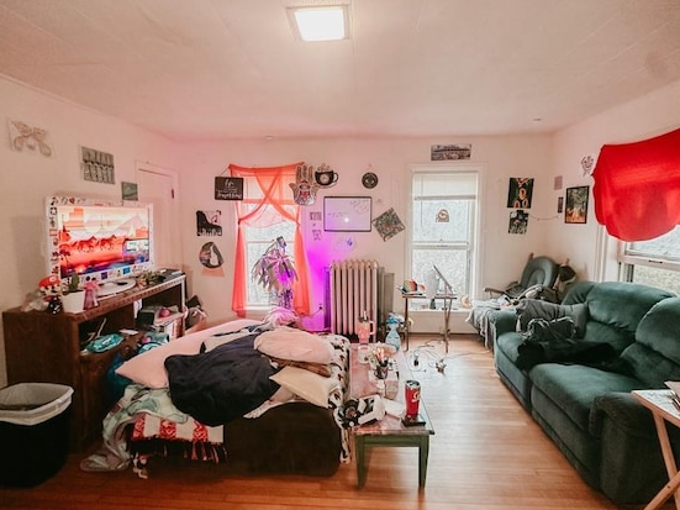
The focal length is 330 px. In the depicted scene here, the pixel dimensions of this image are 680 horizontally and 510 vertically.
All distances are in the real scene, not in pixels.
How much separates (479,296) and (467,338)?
0.56 m

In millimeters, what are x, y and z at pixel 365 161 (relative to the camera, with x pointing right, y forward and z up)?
(326, 4087, 1176)

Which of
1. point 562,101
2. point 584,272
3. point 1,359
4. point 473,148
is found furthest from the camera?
point 473,148

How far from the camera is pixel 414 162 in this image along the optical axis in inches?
160

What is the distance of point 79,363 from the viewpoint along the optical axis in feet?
6.97

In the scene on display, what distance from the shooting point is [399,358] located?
273 cm

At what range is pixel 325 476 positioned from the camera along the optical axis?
195 cm

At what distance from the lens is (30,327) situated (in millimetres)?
2108

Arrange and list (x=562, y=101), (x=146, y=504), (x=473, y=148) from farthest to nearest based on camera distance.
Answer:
(x=473, y=148), (x=562, y=101), (x=146, y=504)

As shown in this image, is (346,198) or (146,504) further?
(346,198)

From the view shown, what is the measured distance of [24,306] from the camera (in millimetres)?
2203

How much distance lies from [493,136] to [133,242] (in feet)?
13.3

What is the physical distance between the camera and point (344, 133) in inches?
152

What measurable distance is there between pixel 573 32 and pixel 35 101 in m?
3.53

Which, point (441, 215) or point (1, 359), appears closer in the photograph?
point (1, 359)

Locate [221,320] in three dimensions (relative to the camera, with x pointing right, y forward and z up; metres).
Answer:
(-1.59, 4.42, -0.87)

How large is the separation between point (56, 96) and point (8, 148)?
628mm

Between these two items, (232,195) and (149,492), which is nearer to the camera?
(149,492)

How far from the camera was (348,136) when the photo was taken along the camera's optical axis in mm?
3980

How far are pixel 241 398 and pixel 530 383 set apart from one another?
2102 millimetres

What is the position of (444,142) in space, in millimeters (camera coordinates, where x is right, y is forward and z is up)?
(1287, 4004, 1381)

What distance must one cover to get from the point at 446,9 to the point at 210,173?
347 cm

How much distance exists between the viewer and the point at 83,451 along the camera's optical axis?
216 cm
